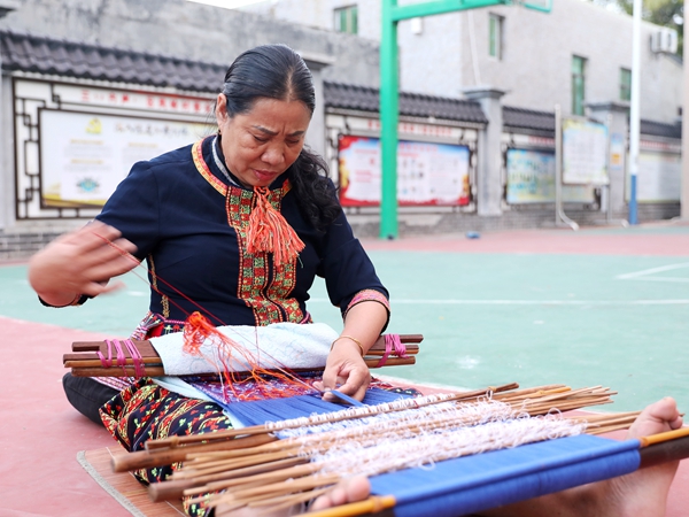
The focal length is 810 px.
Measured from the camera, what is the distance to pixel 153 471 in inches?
67.0

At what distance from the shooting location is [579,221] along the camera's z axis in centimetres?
1814

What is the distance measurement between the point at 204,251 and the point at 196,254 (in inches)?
0.8

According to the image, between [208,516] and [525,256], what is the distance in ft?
26.1

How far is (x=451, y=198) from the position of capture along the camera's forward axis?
15.2m

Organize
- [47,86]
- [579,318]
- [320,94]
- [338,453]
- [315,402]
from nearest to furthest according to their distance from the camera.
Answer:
[338,453] < [315,402] < [579,318] < [47,86] < [320,94]

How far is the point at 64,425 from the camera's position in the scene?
2.43 meters

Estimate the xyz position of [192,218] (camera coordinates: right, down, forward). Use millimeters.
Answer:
(-369, -96, 1948)

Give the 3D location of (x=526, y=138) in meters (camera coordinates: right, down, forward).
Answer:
(3.79, -2.50, 16.90)

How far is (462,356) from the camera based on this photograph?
3352mm

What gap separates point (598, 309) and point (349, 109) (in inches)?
353

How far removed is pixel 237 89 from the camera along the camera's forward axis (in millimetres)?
1847

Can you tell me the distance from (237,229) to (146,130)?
887cm

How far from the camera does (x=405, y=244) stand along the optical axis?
39.9ft

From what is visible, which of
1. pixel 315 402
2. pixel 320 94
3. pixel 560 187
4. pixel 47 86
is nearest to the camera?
pixel 315 402

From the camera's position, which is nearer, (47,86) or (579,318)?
(579,318)

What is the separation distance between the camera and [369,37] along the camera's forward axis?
18643mm

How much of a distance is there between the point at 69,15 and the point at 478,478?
12.2m

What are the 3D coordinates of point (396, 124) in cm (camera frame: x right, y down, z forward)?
(82, -212, 1280)

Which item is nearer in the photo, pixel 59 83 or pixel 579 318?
pixel 579 318

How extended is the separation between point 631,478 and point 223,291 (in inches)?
39.7

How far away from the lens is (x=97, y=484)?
1.88 meters

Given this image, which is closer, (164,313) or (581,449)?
(581,449)
